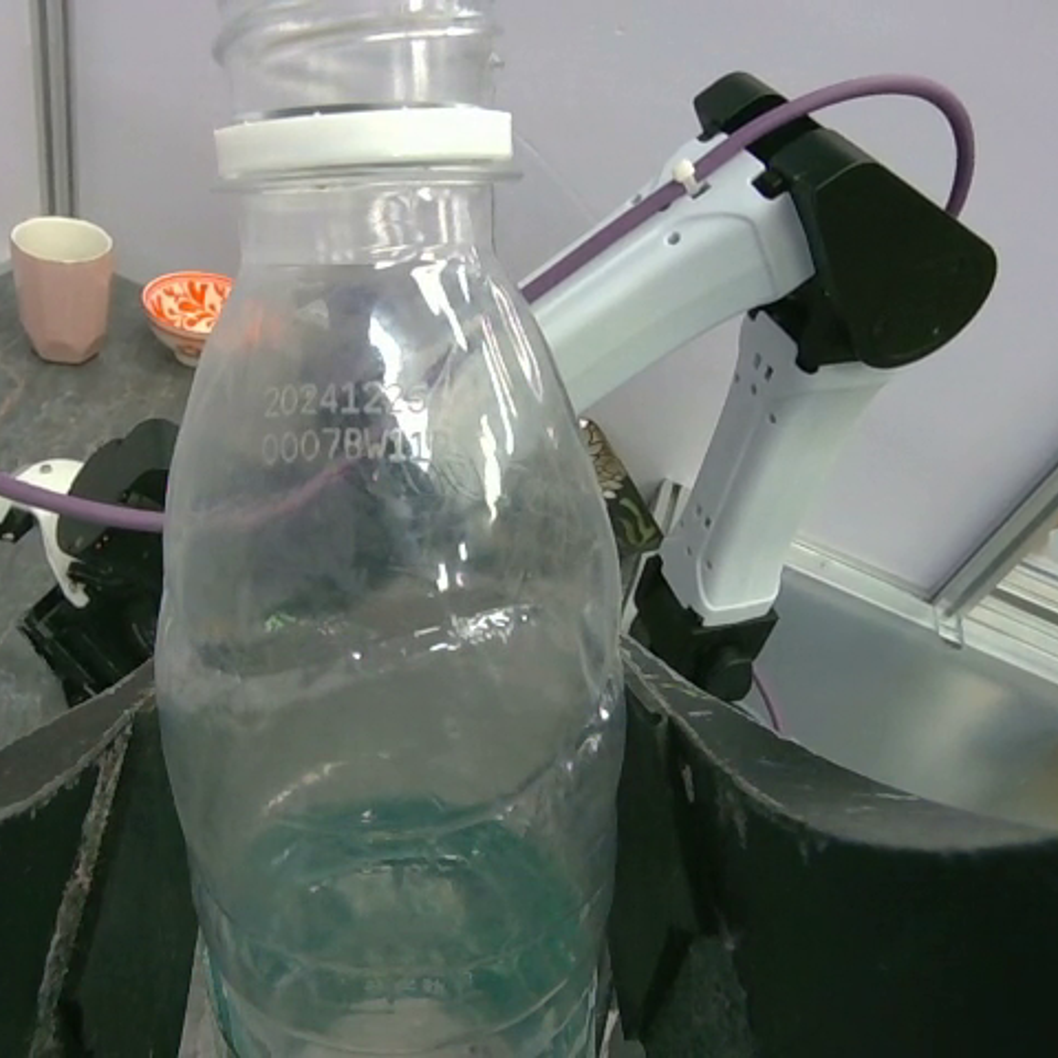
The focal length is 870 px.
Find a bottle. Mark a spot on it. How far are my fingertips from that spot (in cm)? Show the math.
Where the fingertips would meet: pixel (406, 640), depth: about 14.9 cm
Bottle: pixel (395, 596), depth: about 8.2 cm
Ahead = object depth - fingertip depth = 8.2 - 14.9 = -6.7 cm
Right of the fingertips: about 0.0 cm
Down from the fingertips: about -1.2 cm
Distance = sqrt(ahead^2 + right^2 + down^2) = sqrt((-6.7)^2 + 0.0^2 + (-1.2)^2) = 6.8 cm
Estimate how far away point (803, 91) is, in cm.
64.9
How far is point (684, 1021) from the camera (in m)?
0.094
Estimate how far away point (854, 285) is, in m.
0.343
